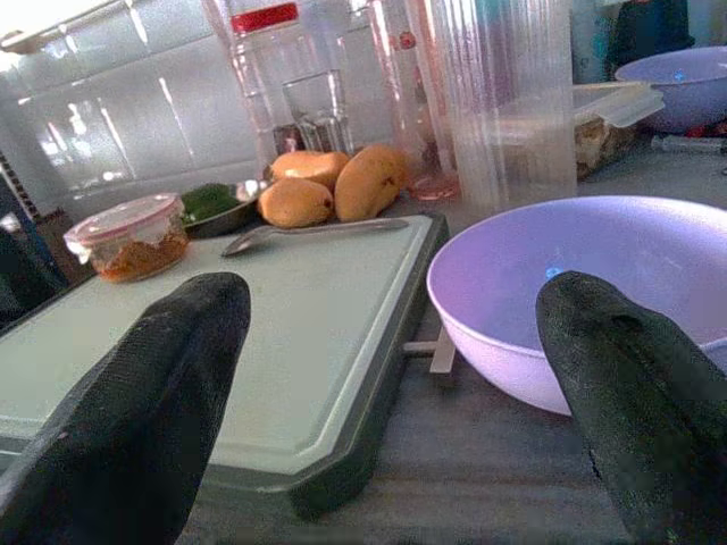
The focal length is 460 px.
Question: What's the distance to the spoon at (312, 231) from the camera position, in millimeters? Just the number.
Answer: 415

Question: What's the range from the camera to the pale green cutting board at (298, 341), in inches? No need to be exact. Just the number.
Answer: 11

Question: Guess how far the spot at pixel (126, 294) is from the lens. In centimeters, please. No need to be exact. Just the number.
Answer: 42

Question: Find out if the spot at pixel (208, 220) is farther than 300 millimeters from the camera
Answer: Yes

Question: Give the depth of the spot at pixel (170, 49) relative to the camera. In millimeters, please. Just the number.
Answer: 811

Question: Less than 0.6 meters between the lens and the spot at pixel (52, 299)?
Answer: Yes

